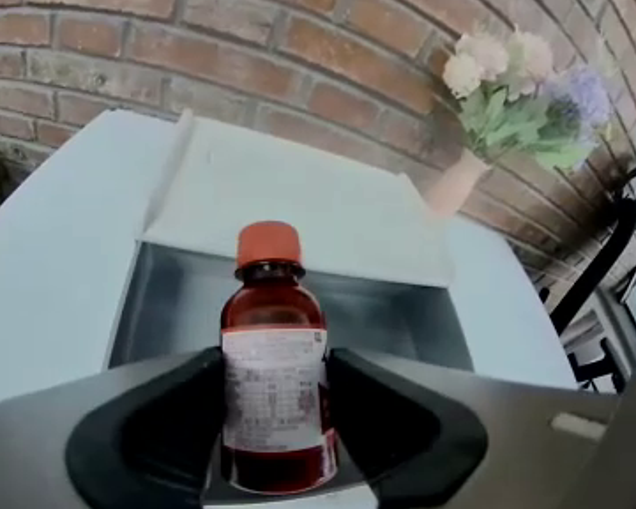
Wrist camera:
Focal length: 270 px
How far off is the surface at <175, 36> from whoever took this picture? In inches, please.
9.0 in.
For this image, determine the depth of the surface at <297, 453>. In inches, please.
Close to 3.4 in.
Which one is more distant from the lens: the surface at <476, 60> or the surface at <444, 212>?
I think the surface at <444, 212>.
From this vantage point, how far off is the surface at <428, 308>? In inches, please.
Roughly 9.2 in from the viewpoint.
